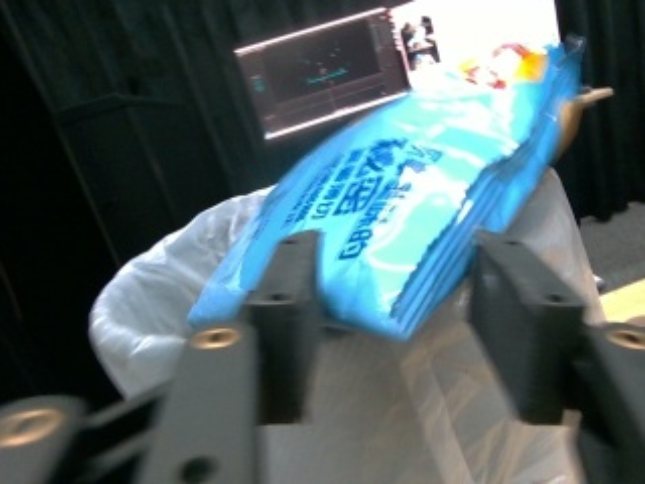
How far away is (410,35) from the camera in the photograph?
178.9 centimetres

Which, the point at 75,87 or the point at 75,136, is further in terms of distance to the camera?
the point at 75,87

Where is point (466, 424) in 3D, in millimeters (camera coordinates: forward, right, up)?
(146, 50, -63)

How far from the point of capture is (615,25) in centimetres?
212.9

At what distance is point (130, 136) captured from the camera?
49.81 inches

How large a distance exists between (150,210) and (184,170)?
263mm

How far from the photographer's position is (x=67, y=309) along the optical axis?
1.197 m

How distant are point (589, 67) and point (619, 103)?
28.6cm

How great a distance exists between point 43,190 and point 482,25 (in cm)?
170.6

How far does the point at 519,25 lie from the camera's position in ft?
5.876

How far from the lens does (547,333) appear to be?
0.231ft

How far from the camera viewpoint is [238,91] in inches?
74.74

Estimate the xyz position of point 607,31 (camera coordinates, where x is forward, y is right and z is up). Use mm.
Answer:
(2130, 1462, 1080)

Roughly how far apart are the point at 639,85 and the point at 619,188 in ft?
1.862

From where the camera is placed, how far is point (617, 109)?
7.448 feet

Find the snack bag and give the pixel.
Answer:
[400, 220]

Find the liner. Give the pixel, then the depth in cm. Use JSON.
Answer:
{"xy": [158, 293], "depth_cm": 26.2}

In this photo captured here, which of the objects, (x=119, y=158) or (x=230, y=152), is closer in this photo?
(x=119, y=158)

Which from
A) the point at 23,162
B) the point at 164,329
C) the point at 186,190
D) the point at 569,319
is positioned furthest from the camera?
the point at 186,190
